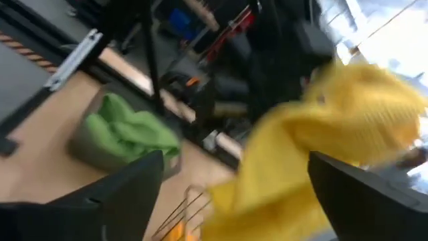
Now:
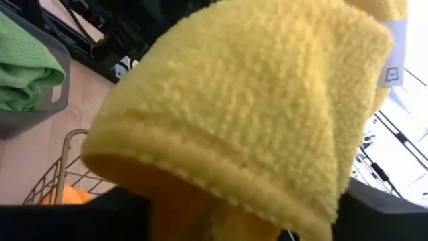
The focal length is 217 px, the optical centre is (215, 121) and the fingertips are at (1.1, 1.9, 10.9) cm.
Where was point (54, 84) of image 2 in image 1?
[174, 155]
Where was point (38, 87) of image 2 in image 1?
[166, 157]
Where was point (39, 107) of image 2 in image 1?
[166, 170]
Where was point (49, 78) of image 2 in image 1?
[171, 152]
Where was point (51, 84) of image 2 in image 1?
[173, 156]
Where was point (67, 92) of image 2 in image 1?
[180, 160]
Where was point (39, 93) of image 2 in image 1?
[166, 161]
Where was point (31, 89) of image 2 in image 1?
[164, 159]
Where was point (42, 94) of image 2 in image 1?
[167, 162]
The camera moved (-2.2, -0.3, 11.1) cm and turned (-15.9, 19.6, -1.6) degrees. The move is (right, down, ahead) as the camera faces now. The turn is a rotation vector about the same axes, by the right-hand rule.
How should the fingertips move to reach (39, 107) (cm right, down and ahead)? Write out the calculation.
Match in image 1: (166, 170)
Lens distortion: small
Without the rotation = (166, 170) rotated by (15.9, -19.6, 1.6) degrees = (79, 108)
Shift in x = 79 - 39 = 40 px
Pixels from centre = 79 - 215 = -136 px
Depth = (focal length * move right - pixels from centre * move ahead) / shift = (217 * (-2.2) - (-136) * 11.1) / 40 = (-477.4 - (-1509.6)) / 40 = 1032.2 / 40 = 25.8 cm
Right of the camera: about -21.2 cm
Down from the camera: about -1.7 cm
Offset = (right, down, depth) - fingertips = (-21.2, -1.7, 25.8) - (1.1, 1.9, 10.9) = (-22.3, -3.6, 14.9) cm
Between the fingers? no
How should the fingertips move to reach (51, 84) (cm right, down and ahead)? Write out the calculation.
Match in image 1: (173, 156)
Lens distortion: small
Without the rotation = (173, 156) rotated by (15.9, -19.6, 1.6) degrees = (87, 93)
Shift in x = 87 - 51 = 36 px
Pixels from centre = 87 - 215 = -128 px
Depth = (focal length * move right - pixels from centre * move ahead) / shift = (217 * (-2.2) - (-128) * 11.1) / 36 = (-477.4 - (-1420.8)) / 36 = 943.4 / 36 = 26.2 cm
Right of the camera: about -20.0 cm
Down from the camera: about -4.6 cm
Offset = (right, down, depth) - fingertips = (-20.0, -4.6, 26.2) - (1.1, 1.9, 10.9) = (-21.1, -6.5, 15.3) cm
Between the fingers? no
